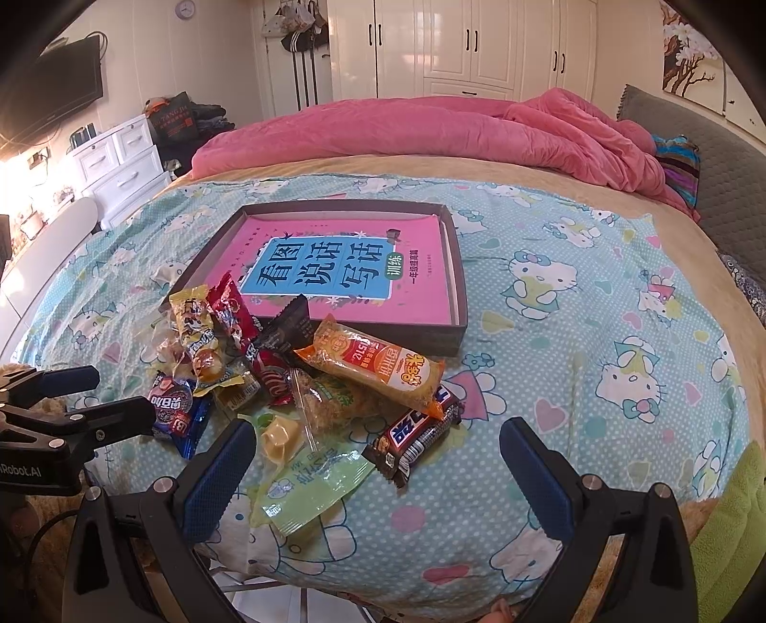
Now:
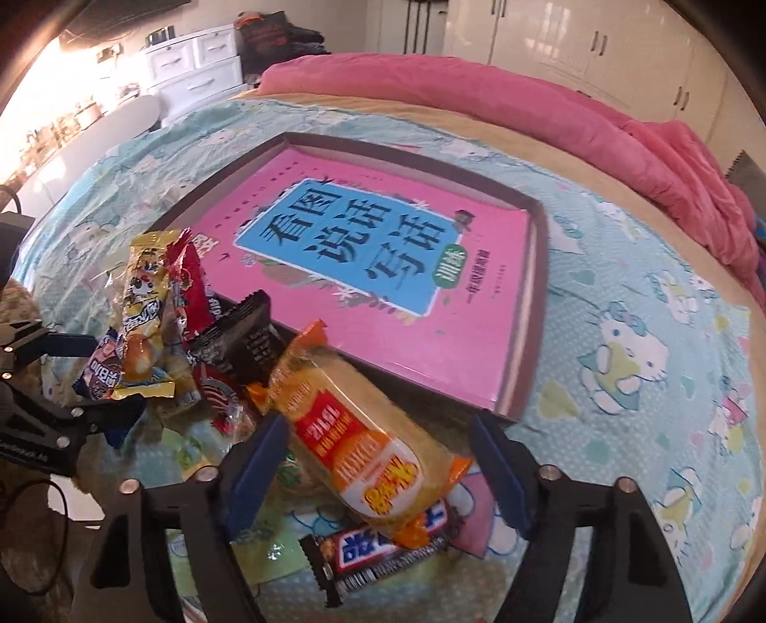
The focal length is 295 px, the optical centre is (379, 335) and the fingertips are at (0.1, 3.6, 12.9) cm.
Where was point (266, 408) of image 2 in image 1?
[318, 355]
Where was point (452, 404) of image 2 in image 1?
[427, 330]
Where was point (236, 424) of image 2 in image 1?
[297, 381]
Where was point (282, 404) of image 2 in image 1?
[329, 348]
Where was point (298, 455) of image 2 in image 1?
[346, 382]
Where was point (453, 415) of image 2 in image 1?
[427, 340]
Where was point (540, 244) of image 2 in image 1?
[450, 234]
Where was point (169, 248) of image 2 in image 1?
[211, 292]
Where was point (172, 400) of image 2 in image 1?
[241, 391]
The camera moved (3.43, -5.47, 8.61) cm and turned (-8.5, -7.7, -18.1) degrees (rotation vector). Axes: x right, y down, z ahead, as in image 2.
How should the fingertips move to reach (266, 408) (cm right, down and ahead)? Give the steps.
Same point in image 1: (318, 355)
Lens distortion: small
With the camera's turn undone = (318, 355) rotated by (8.5, 7.7, 18.1) degrees = (361, 298)
Parallax in y = 298 - 408 = -110 px
Pixels from centre = 298 - 335 = -37 px
Depth = (focal length × move down - pixels from centre × move ahead) / parallax = (295 × (-5.47) - (-37) × 8.61) / (-110) = (-1613.65 - (-318.57)) / (-110) = -1295.08 / (-110) = 11.8 cm
Right of the camera ≈ -4.8 cm
Down from the camera ≈ 3.1 cm
From the fingertips = (right, down, depth) - fingertips = (-4.8, 3.1, 11.8) - (0.1, 3.6, 12.9) = (-4.9, -0.5, -1.1) cm
Between the fingers? maybe
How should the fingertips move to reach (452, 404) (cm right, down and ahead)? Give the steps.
Same point in image 1: (427, 330)
Lens distortion: small
With the camera's turn undone = (427, 330) rotated by (8.5, 7.7, 18.1) degrees = (475, 308)
Parallax in y = 308 - 404 = -96 px
Pixels from centre = 308 - 335 = -27 px
Depth = (focal length × move down - pixels from centre × move ahead) / parallax = (295 × (-5.47) - (-27) × 8.61) / (-96) = (-1613.65 - (-232.47)) / (-96) = -1381.18 / (-96) = 14.4 cm
Right of the camera ≈ 3.7 cm
Down from the camera ≈ 3.5 cm
From the fingertips = (right, down, depth) - fingertips = (3.7, 3.5, 14.4) - (0.1, 3.6, 12.9) = (3.6, -0.1, 1.5) cm
Between the fingers? maybe
